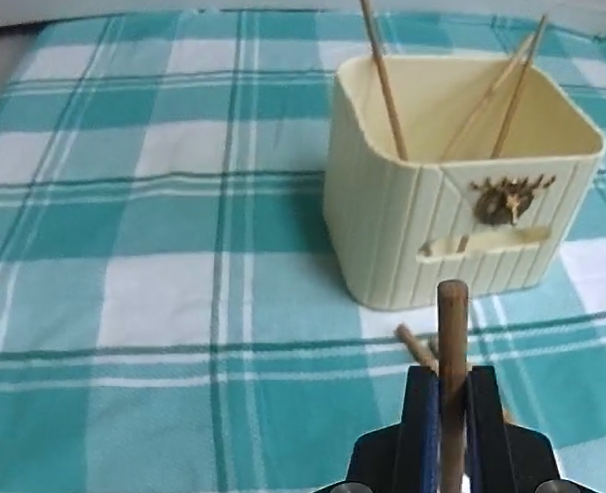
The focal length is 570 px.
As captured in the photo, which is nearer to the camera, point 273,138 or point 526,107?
point 526,107

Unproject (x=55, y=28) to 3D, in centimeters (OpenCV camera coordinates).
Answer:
(-33.5, -27.1, 65.4)

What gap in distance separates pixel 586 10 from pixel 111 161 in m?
0.672

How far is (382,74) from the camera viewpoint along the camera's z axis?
0.371m

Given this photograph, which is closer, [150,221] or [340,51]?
[150,221]

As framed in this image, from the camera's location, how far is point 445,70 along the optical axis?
38.4cm

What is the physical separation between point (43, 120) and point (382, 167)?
38.4 centimetres

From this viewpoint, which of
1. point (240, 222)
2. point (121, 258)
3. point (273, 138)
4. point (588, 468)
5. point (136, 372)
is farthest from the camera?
point (273, 138)

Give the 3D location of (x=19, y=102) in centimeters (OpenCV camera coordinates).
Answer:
(-30.8, -14.4, 53.9)

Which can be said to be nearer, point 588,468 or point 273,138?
point 588,468

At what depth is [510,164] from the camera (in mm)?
297

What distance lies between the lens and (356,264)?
1.199ft

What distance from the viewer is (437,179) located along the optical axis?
29.5cm

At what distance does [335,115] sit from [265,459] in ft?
0.703

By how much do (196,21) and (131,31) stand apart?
0.083 meters

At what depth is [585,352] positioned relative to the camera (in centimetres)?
35.1

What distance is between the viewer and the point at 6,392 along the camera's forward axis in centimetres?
31.7

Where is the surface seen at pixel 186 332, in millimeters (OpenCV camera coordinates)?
(-75, 54, 357)

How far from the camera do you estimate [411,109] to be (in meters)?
0.393

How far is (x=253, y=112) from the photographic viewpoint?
53.4 cm

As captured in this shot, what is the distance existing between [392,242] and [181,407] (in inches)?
6.22

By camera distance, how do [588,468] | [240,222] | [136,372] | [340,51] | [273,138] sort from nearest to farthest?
1. [588,468]
2. [136,372]
3. [240,222]
4. [273,138]
5. [340,51]

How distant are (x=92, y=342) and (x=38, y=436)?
0.072 metres
